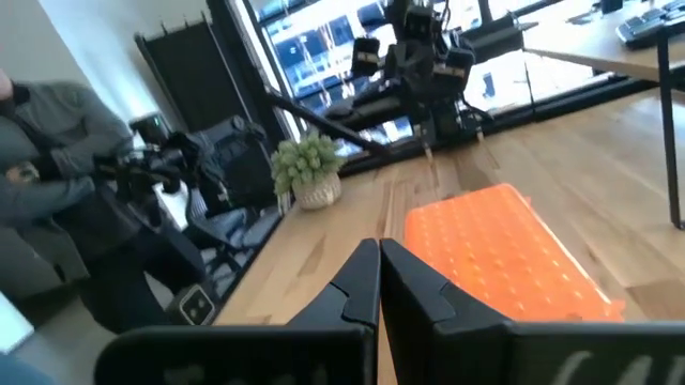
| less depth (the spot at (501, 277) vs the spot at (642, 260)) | spot at (501, 277) |
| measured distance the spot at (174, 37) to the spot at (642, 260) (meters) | 3.10 |
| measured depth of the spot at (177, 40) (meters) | 2.64 |
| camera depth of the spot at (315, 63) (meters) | 3.60 |
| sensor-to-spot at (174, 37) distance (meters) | 2.64 |
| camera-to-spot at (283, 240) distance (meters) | 0.61 |
